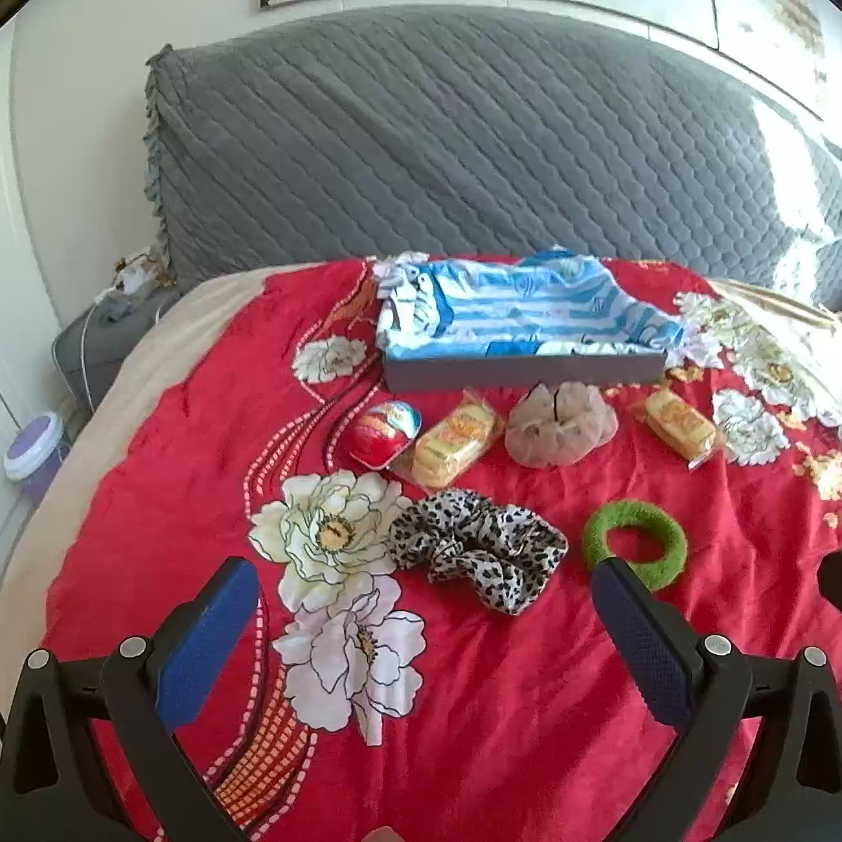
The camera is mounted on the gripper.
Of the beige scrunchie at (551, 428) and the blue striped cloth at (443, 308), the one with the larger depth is the blue striped cloth.
